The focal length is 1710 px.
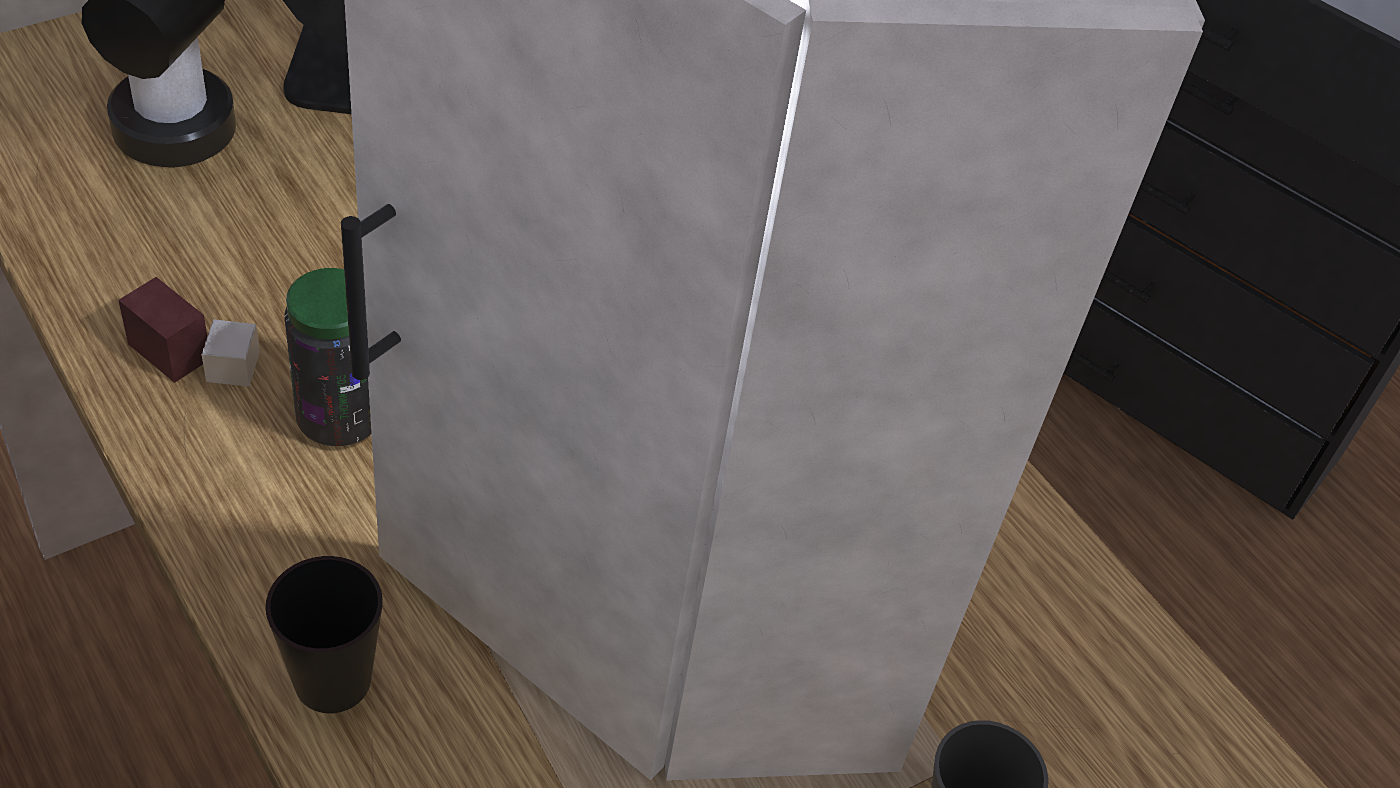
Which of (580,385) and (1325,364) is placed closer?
(580,385)

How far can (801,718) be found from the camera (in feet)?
3.68

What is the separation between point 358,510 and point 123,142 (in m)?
0.44

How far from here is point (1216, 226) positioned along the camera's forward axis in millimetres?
2199

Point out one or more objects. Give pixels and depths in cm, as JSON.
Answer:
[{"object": "jar", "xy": [324, 361], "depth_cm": 124.2}, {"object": "block", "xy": [164, 328], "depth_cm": 131.8}]

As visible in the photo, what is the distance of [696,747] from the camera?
113.9 cm

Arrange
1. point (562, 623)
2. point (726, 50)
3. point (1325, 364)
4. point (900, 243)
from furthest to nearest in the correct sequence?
point (1325, 364), point (562, 623), point (900, 243), point (726, 50)

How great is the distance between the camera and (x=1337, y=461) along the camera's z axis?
2481 mm

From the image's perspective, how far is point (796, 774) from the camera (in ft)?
3.88

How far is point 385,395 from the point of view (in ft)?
3.63

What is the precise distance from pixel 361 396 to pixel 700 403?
0.49 m

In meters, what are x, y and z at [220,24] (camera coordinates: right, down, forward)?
(-0.459, -0.354, 1.638)

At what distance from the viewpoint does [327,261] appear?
145.3cm

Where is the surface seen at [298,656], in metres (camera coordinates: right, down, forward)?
(-0.260, 0.170, 1.108)

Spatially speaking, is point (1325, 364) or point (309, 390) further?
point (1325, 364)

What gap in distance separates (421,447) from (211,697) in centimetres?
107.4

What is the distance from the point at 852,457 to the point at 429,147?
0.28 m

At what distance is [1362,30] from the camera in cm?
178.3
